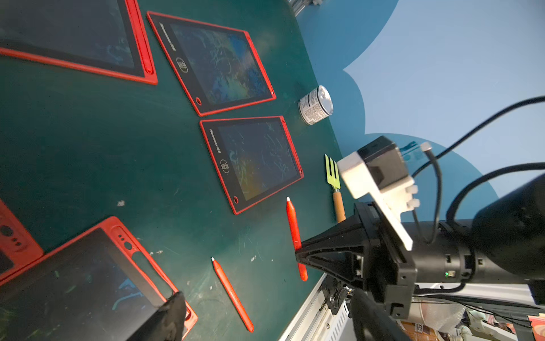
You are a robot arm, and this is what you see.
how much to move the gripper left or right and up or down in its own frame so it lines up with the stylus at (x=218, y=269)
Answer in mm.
66 millimeters to the left, then 118 millimeters down

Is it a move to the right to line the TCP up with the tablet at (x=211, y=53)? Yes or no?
No

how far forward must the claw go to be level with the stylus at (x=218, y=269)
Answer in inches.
About 4.6 inches

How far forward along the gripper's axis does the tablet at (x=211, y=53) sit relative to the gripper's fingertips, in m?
About 0.318 meters

